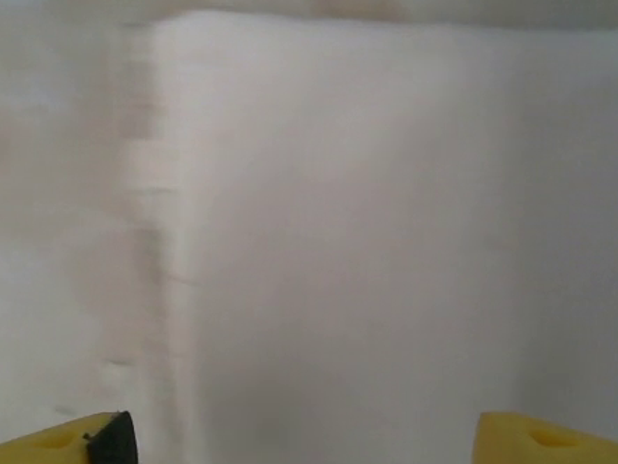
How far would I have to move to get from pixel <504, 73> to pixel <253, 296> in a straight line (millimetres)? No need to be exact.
105

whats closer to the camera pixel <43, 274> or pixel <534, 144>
pixel <43, 274>

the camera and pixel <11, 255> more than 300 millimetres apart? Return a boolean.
false

